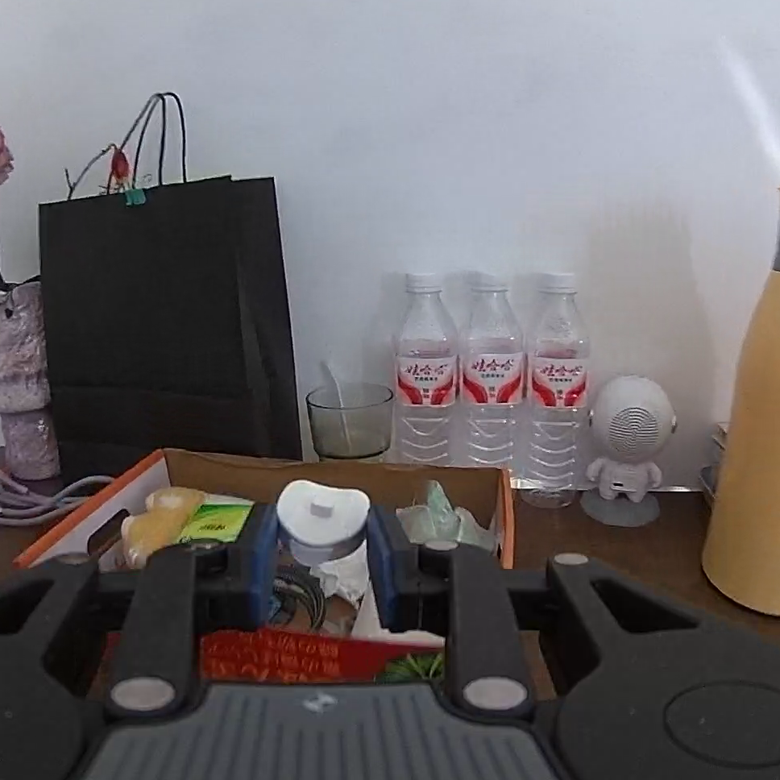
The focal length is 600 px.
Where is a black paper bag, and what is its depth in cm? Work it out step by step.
Position in the image: (168, 320)
Endpoints: (147, 187), (173, 448)
Size in pixels = √((173 − 147)² + (448 − 187)²) = 262 px
Physical size ≈ 25.4 cm
Depth = focal length × physical size / size in pixels = 600 × 25.4 / 262 = 58.2 cm
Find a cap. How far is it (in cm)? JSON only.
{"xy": [322, 517], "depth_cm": 14.3}
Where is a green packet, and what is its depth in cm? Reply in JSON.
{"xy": [220, 517], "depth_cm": 45.0}
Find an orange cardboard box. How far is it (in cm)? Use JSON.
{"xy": [506, 513], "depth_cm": 40.7}
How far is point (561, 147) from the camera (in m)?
0.499
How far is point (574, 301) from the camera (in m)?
0.511
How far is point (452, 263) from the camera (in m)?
0.560
